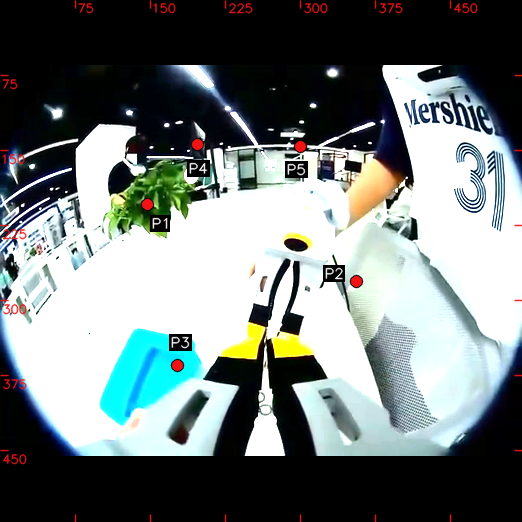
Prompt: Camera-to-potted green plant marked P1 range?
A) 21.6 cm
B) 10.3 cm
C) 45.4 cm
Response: C

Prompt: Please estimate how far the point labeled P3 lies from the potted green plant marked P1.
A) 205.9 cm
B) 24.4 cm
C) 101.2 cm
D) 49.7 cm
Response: D

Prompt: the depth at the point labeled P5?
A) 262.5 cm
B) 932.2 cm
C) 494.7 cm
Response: C

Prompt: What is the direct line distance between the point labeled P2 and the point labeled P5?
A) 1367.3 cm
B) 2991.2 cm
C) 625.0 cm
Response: C

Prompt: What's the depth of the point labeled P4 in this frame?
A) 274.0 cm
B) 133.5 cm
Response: B

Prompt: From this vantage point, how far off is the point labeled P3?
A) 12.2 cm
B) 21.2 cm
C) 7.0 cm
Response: B

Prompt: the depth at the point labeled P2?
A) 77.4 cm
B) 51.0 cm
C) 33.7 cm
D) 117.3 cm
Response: C

